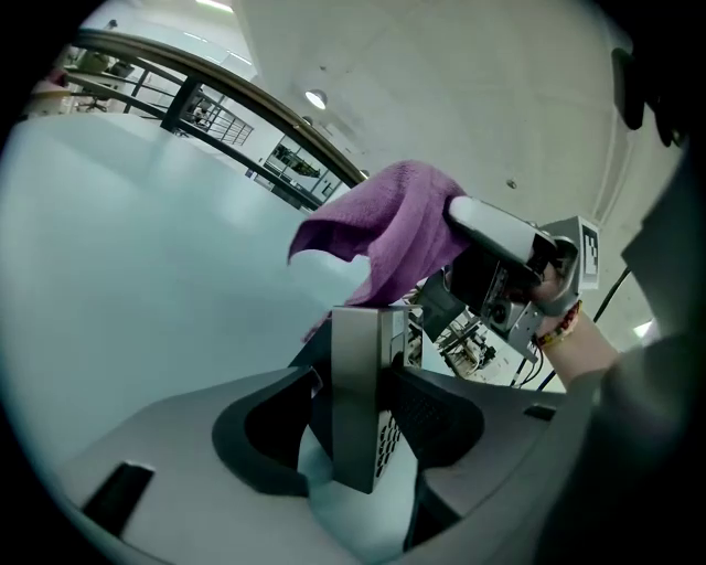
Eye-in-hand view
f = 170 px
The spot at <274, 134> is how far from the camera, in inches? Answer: I'd estimate 179in.
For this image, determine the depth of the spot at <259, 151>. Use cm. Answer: Its depth is about 473cm.
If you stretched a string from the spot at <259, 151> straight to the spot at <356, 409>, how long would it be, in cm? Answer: Roughly 757cm in a straight line.
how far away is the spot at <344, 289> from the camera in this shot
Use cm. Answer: The camera is 35cm from the spot at <344, 289>.
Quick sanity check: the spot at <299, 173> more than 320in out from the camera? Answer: no
